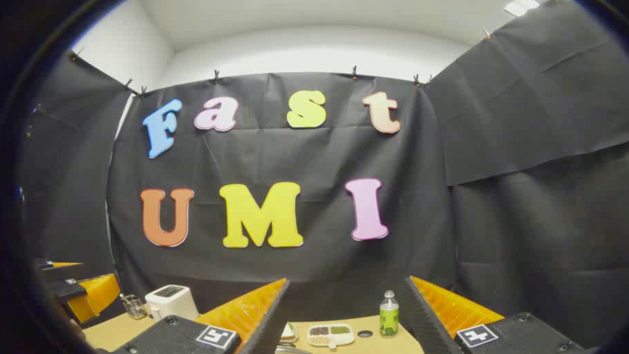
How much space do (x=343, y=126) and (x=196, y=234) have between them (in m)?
0.939

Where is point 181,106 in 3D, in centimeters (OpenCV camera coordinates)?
(-74.7, -45.4, 100.8)

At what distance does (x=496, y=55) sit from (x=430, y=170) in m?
0.784

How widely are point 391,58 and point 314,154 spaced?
1.219 metres

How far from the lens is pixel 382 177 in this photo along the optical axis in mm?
1014

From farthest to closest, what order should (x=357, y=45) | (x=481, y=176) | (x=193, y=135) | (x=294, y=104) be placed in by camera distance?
1. (x=357, y=45)
2. (x=294, y=104)
3. (x=193, y=135)
4. (x=481, y=176)

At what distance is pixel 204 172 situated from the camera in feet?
3.148

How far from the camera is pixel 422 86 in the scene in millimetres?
1219

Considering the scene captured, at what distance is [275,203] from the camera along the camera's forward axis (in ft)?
3.178

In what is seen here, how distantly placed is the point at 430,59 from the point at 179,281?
240.6cm

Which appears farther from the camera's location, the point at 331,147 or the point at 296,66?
the point at 296,66

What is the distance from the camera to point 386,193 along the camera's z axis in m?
0.984

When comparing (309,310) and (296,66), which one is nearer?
(309,310)

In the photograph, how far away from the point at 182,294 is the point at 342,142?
1.062 metres

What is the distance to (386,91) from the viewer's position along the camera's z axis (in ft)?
3.975

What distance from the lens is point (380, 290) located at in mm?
858

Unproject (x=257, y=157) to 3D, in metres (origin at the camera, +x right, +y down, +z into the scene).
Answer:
(-0.277, -0.111, 1.036)

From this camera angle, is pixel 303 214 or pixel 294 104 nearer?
pixel 303 214

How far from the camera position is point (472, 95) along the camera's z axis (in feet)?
2.631

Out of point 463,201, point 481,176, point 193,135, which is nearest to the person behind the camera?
point 481,176

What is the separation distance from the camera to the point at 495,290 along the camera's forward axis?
54.3 cm

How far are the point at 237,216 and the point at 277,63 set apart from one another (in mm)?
1079

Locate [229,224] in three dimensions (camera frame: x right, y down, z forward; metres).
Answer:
(-0.384, 0.229, 0.915)
